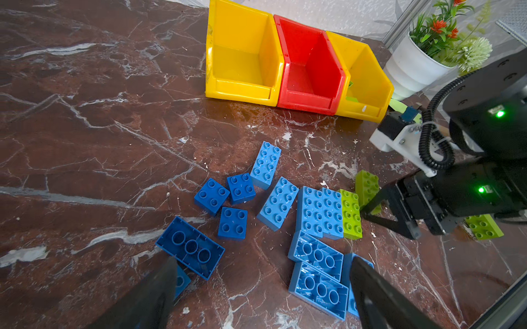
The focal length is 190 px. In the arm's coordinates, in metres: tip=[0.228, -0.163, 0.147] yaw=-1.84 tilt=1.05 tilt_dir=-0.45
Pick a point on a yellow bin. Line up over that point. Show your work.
Yellow bin: pixel (244, 49)
Where the gripper would land: (223, 279)
Gap right in the picture ~ 0.003 m
Gap up in the picture ~ 0.407 m
Picture right, in the arm's axes = (cos(yaw), sin(yaw)) = (cos(-1.84), sin(-1.84)) = (-0.266, -0.964)
Picture up, in the arm's axes = (-sin(yaw), cos(yaw)) = (0.964, -0.266)
Move = gap right * picture right + gap up * picture up = 0.003 * (-0.266, -0.964) + 0.407 * (0.964, -0.266) = (0.392, -0.111) m
Goal = tip + move = (0.228, -0.163) + (0.392, -0.111) = (0.620, -0.274) m
Distance to move = sqrt(0.392**2 + (-0.111)**2) = 0.407 m
Lined up before moving (within 0.02 m)? 0.407 >= 0.02, so no
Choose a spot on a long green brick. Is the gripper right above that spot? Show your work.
Long green brick: pixel (366, 181)
Where the gripper would land: (223, 279)
Gap right in the picture ~ 0.224 m
Gap up in the picture ~ 0.133 m
Picture right, in the arm's axes = (cos(yaw), sin(yaw)) = (cos(-1.84), sin(-1.84)) = (-0.266, -0.964)
Picture up, in the arm's axes = (-sin(yaw), cos(yaw)) = (0.964, -0.266)
Move = gap right * picture right + gap up * picture up = 0.224 * (-0.266, -0.964) + 0.133 * (0.964, -0.266) = (0.069, -0.251) m
Goal = tip + move = (0.228, -0.163) + (0.069, -0.251) = (0.297, -0.414) m
Distance to move = sqrt(0.069**2 + (-0.251)**2) = 0.260 m
Lined up (within 0.02 m)? 0.260 >= 0.02, so no
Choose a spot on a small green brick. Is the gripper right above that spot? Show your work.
Small green brick: pixel (352, 225)
Where the gripper would land: (223, 279)
Gap right in the picture ~ 0.177 m
Gap up in the picture ~ 0.062 m
Picture right, in the arm's axes = (cos(yaw), sin(yaw)) = (cos(-1.84), sin(-1.84)) = (-0.266, -0.964)
Picture up, in the arm's axes = (-sin(yaw), cos(yaw)) = (0.964, -0.266)
Move = gap right * picture right + gap up * picture up = 0.177 * (-0.266, -0.964) + 0.062 * (0.964, -0.266) = (0.013, -0.187) m
Goal = tip + move = (0.228, -0.163) + (0.013, -0.187) = (0.241, -0.350) m
Distance to move = sqrt(0.013**2 + (-0.187)**2) = 0.187 m
Lined up (within 0.02 m)? 0.187 >= 0.02, so no
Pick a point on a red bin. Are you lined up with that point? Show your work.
Red bin: pixel (313, 78)
Where the gripper would land: (223, 279)
Gap right in the picture ~ 0.163 m
Gap up in the picture ~ 0.365 m
Picture right, in the arm's axes = (cos(yaw), sin(yaw)) = (cos(-1.84), sin(-1.84)) = (-0.266, -0.964)
Picture up, in the arm's axes = (-sin(yaw), cos(yaw)) = (0.964, -0.266)
Move = gap right * picture right + gap up * picture up = 0.163 * (-0.266, -0.964) + 0.365 * (0.964, -0.266) = (0.309, -0.254) m
Goal = tip + move = (0.228, -0.163) + (0.309, -0.254) = (0.537, -0.417) m
Distance to move = sqrt(0.309**2 + (-0.254)**2) = 0.400 m
Lined up (within 0.02 m)? 0.400 >= 0.02, so no
